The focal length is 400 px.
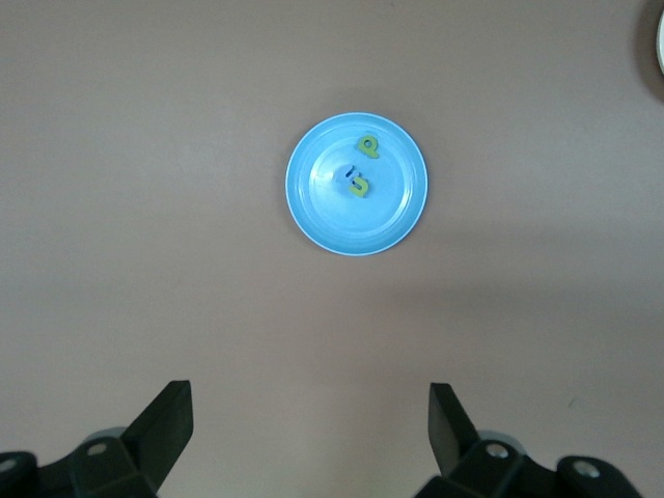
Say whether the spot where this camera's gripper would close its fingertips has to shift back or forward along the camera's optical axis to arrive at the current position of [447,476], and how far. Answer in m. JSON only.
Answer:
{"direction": "back", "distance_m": 0.074}

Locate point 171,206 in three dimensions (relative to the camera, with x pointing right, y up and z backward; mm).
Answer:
(-248, 70, -607)

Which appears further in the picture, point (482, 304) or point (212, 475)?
point (212, 475)

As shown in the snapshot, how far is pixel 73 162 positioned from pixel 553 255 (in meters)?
0.74

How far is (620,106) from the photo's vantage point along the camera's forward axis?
56.5 cm

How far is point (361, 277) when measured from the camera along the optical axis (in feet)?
2.02

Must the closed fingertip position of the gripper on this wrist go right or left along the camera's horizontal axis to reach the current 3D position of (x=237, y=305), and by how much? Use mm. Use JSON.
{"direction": "left", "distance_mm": 143}

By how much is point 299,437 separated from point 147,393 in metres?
0.26

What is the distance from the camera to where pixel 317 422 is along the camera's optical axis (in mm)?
655

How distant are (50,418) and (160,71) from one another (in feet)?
1.94

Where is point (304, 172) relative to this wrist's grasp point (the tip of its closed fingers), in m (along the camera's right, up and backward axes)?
(-0.034, 0.179, -0.416)

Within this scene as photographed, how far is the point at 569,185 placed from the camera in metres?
0.58

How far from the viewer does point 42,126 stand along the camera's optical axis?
593 millimetres

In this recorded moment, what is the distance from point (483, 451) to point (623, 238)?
630 mm

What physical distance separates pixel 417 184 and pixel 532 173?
0.564 feet

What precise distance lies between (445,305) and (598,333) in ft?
0.79

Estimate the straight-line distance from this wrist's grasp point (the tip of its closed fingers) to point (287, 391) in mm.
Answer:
514

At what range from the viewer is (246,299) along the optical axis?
2.052 feet

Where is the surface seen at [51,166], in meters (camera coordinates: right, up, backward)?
(-0.429, 0.131, -0.602)

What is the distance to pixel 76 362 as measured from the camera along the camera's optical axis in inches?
25.61

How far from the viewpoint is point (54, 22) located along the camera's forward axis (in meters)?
0.57

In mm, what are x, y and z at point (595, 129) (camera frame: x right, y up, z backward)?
(372, 178, -571)

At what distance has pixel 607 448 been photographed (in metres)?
0.65

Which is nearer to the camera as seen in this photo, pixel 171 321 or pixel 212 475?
pixel 171 321

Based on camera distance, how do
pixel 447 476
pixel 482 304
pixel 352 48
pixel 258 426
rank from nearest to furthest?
pixel 447 476 < pixel 352 48 < pixel 482 304 < pixel 258 426

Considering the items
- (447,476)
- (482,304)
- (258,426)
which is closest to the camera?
(447,476)

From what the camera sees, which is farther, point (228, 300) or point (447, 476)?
point (228, 300)
